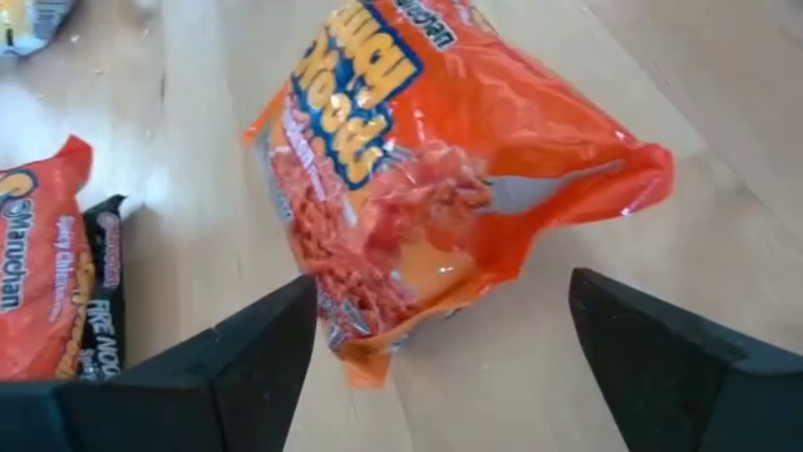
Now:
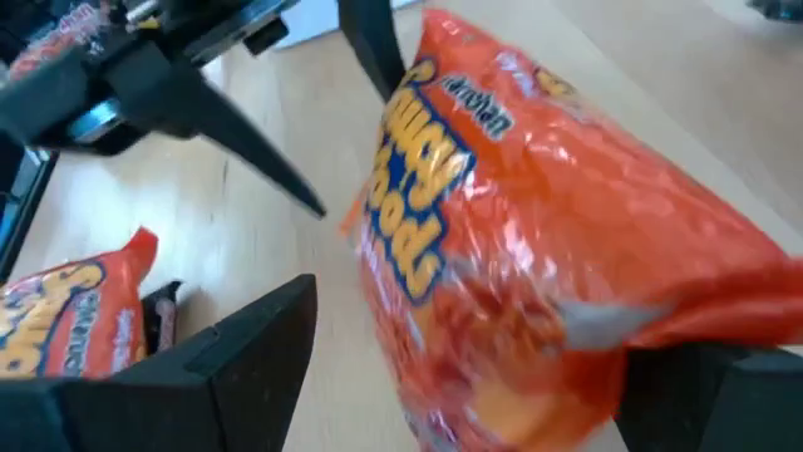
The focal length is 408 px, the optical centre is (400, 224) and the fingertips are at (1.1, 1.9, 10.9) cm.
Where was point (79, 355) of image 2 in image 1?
[19, 259]
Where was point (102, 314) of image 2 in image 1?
[38, 220]
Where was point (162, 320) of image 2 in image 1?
[106, 232]
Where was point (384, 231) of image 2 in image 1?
[326, 129]
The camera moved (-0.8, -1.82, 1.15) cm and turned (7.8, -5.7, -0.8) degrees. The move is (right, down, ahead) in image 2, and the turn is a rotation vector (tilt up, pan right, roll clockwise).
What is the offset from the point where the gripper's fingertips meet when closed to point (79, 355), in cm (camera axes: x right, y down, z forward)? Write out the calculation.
In image 1: (19, 259)
Lens distortion: small
With the camera's turn undone = (19, 259) rotated by (-7.8, 5.7, 0.8) degrees = (82, 306)
Disparity in y = 306 - 355 = -49 px
Pixels from centre = 306 - 224 = 82 px
Depth = (focal length * move down - pixels from centre * move ahead) / disparity = (408 * (-1.82) - 82 * 1.15) / (-49) = (-742.56 - 94.3) / (-49) = -836.86 / (-49) = 17.1 cm
Right of the camera ~ -13.6 cm
Down from the camera ~ 5.6 cm
From the fingertips = (right, down, depth) - fingertips = (-13.6, 5.6, 17.1) - (1.1, 1.9, 10.9) = (-14.7, 3.7, 6.2) cm
Between the fingers? no
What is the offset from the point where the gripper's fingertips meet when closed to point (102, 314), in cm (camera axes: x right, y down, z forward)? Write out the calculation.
In image 1: (38, 220)
Lens distortion: small
With the camera's turn undone = (38, 220) rotated by (-7.8, 5.7, 0.8) degrees = (102, 270)
Disparity in y = 270 - 314 = -44 px
Pixels from centre = 270 - 224 = 46 px
Depth = (focal length * move down - pixels from centre * move ahead) / disparity = (408 * (-1.82) - 46 * 1.15) / (-44) = (-742.56 - 52.9) / (-44) = -795.46 / (-44) = 18.1 cm
Right of the camera ~ -13.4 cm
Down from the camera ~ 4.1 cm
From the fingertips = (right, down, depth) - fingertips = (-13.4, 4.1, 18.1) - (1.1, 1.9, 10.9) = (-14.5, 2.2, 7.2) cm
Between the fingers? no
